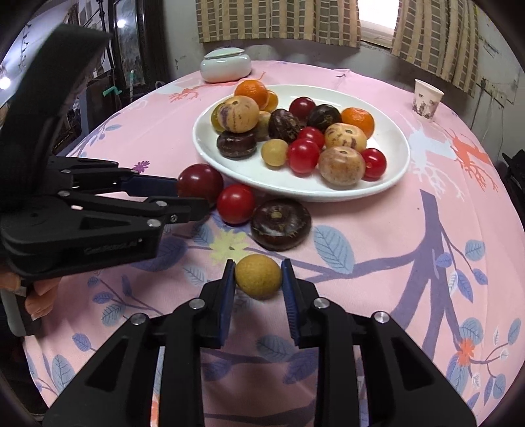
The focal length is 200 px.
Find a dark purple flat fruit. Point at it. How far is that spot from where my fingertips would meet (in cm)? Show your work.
Where the fingertips would meet: at (261, 270), depth ≈ 12.9 cm
Dark purple flat fruit: at (281, 223), depth ≈ 13.8 cm
Forward = object depth - fingertip depth = 13.8 - 12.9 = 0.9 cm
Right of the fingertips ≈ 1.3 cm
Down from the fingertips ≈ -3.0 cm
Total distance = √(forward² + right² + down²) = √(0.9² + 1.3² + (-3.0)²) = 3.4 cm
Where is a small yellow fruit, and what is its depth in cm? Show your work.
Pixel: (258, 276)
Edge pixels: (239, 261), (278, 290)
Size in pixels = √((278 - 239)² + (290 - 261)²) = 49 px
True size ≈ 2.9 cm
Depth = focal length · true size / size in pixels = 200 · 2.9 / 49 = 11.8 cm
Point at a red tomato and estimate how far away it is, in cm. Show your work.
Pixel: (235, 204)
Edge pixels: (227, 224), (244, 185)
Size in pixels = √((244 - 227)² + (224 - 185)²) = 43 px
True size ≈ 3.3 cm
Depth = focal length · true size / size in pixels = 200 · 3.3 / 43 = 15.3 cm
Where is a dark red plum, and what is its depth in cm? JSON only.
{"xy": [199, 181], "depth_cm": 15.3}
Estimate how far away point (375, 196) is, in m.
0.173
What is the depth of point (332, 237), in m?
0.150
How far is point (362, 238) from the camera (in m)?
0.147
